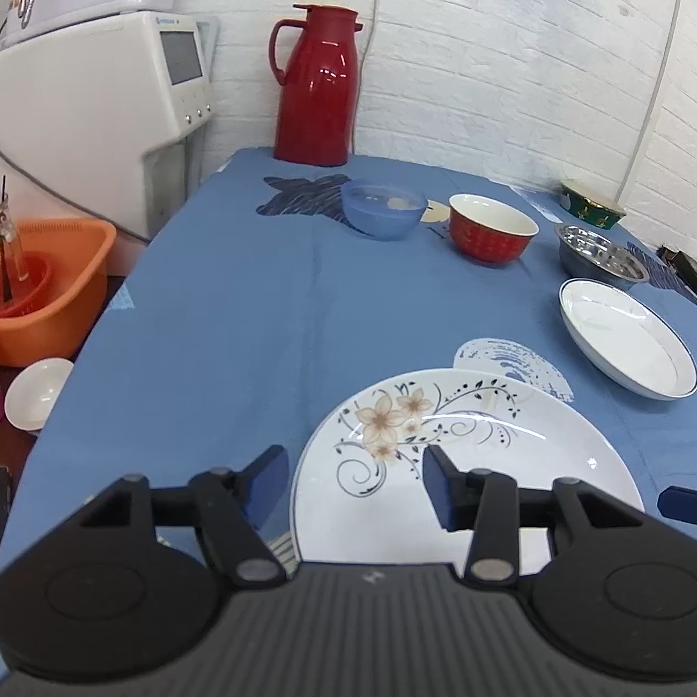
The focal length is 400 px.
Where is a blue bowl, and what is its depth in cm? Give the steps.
Location: (384, 211)
Edge pixels: (341, 201), (419, 220)
Size in pixels = sqrt((419 - 341)**2 + (220 - 201)**2) = 80 px
Real size ~ 8.9 cm
Depth = focal length * real size / size in pixels = 400 * 8.9 / 80 = 44.5 cm
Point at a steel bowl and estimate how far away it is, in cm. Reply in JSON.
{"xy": [586, 260], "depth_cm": 42.6}
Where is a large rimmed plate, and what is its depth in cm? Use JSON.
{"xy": [622, 335], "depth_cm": 38.0}
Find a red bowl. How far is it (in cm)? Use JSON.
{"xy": [488, 231], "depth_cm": 39.8}
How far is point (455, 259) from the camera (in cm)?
44.1
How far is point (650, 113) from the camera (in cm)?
67.8
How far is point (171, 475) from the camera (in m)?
0.19
